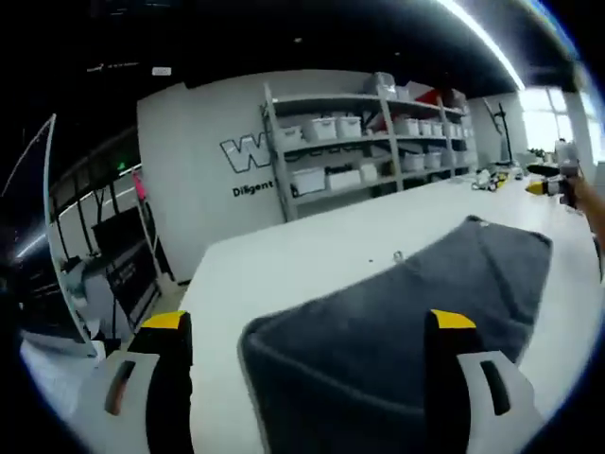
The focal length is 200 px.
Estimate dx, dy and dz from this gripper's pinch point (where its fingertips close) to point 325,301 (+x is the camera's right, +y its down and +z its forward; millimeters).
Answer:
(38, 85, 220)

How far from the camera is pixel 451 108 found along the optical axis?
3.031 metres

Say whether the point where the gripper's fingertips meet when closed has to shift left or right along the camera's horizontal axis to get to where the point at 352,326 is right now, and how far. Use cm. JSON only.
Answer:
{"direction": "right", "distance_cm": 7.1}

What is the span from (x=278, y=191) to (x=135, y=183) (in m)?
1.855

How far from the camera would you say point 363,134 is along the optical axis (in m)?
2.682

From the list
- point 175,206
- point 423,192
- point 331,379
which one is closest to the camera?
point 331,379

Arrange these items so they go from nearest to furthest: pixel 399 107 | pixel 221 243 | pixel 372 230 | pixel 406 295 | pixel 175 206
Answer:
1. pixel 406 295
2. pixel 372 230
3. pixel 221 243
4. pixel 175 206
5. pixel 399 107

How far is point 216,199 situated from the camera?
2.324 m

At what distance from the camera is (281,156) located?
189.5 cm

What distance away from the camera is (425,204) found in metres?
0.785

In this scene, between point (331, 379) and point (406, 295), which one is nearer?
point (331, 379)

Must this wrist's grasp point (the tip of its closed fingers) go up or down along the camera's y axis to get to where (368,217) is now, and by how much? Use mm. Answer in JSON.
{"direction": "up", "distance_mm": 88}

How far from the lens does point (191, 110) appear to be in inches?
77.68

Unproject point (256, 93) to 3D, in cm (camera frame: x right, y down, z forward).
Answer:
(-67.3, -180.6, 223.7)

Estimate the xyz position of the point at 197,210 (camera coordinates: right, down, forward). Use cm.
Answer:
(-135.6, -19.6, 223.4)

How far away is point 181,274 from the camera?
2.204 metres

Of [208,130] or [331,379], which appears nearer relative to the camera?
[331,379]

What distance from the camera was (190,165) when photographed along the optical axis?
83.11 inches

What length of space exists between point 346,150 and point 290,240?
2458mm

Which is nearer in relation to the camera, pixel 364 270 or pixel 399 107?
pixel 364 270

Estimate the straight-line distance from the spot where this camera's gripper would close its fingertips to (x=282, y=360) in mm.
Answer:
172

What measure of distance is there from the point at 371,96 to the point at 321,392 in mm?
2735

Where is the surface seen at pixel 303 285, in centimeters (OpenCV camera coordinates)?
(-0.5, 12.7, 42.2)

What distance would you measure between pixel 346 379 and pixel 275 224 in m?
2.503

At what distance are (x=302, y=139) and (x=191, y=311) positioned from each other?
7.147ft

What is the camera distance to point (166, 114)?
1800mm

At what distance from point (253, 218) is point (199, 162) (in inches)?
40.44
